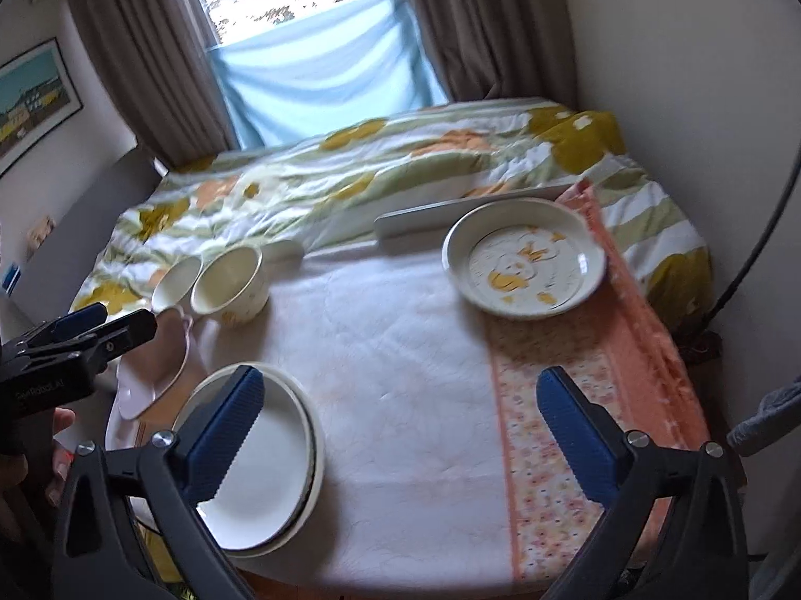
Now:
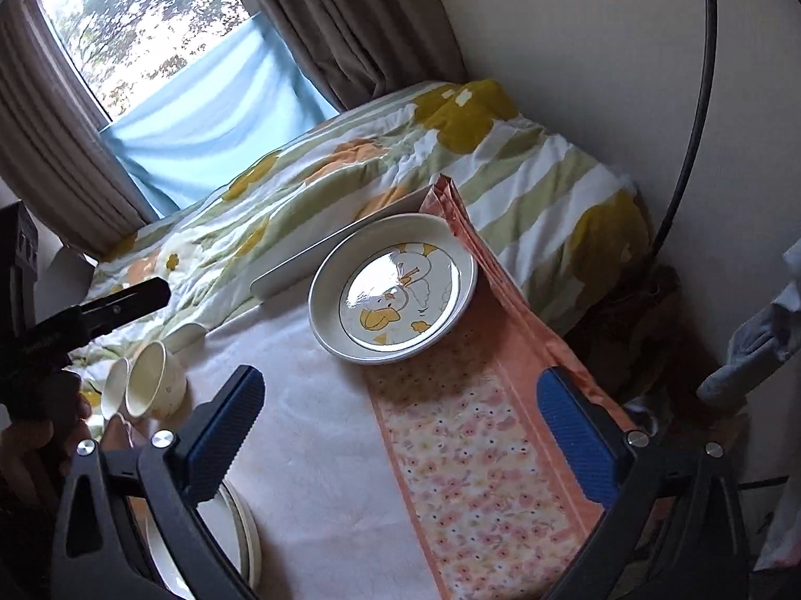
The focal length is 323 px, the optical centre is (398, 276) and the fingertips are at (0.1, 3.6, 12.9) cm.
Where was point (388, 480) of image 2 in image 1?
[491, 431]
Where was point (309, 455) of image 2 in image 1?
[409, 393]
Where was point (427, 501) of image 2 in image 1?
[525, 457]
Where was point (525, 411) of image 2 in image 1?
[624, 391]
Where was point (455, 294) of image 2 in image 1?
[580, 280]
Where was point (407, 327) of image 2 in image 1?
[533, 295]
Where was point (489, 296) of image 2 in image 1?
[608, 289]
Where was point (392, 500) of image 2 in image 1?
[491, 452]
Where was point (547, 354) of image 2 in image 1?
[655, 348]
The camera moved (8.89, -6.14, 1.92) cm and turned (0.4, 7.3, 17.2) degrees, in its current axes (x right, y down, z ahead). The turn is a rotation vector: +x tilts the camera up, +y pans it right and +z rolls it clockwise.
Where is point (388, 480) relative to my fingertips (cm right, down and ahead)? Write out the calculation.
Same point in image 1: (491, 431)
Lens distortion: too large to triangulate
Depth ≈ 22.5 cm
Right of the camera ≈ -0.9 cm
Down from the camera ≈ 16.7 cm
Offset = (right, down, depth) - fingertips = (-0.9, 16.7, 22.5) - (0.1, 3.6, 12.9) = (-1.0, 13.1, 9.6) cm
Between the fingers? no
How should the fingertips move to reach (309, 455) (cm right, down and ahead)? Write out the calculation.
Same point in image 1: (409, 393)
Lens distortion: too large to triangulate
Depth ≈ 25.7 cm
Right of the camera ≈ -8.3 cm
Down from the camera ≈ 16.6 cm
Offset = (right, down, depth) - fingertips = (-8.3, 16.6, 25.7) - (0.1, 3.6, 12.9) = (-8.4, 13.0, 12.8) cm
Between the fingers? no
